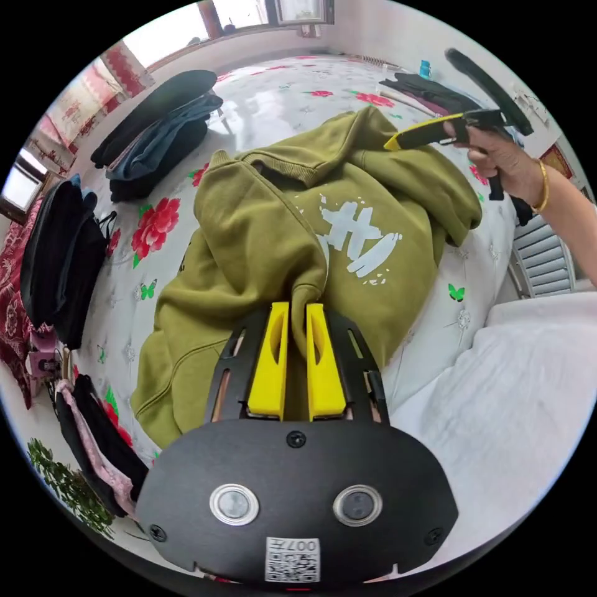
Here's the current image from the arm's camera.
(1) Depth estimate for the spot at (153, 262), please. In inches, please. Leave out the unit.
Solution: 10
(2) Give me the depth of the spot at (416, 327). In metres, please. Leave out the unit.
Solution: 0.22
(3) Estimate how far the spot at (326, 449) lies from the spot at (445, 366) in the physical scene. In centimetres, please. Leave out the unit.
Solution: 28
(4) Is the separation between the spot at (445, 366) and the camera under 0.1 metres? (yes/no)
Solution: no
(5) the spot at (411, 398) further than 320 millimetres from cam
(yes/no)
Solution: no
